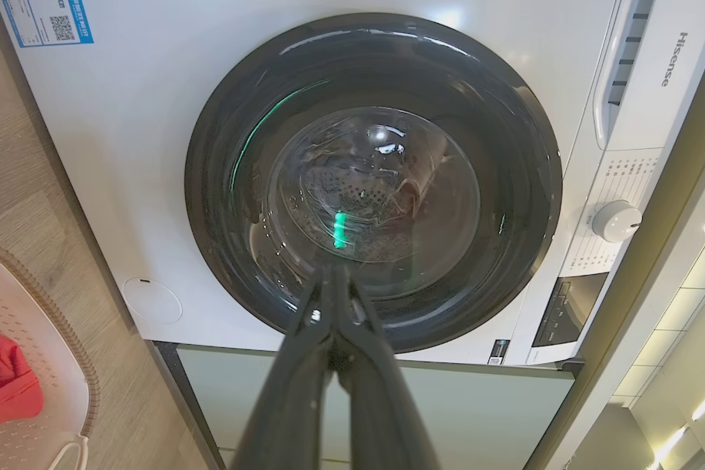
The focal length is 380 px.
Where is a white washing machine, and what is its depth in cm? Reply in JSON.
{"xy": [402, 120], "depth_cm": 44.7}
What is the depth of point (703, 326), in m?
1.062
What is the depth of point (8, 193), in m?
0.486
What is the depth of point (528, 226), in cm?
45.5
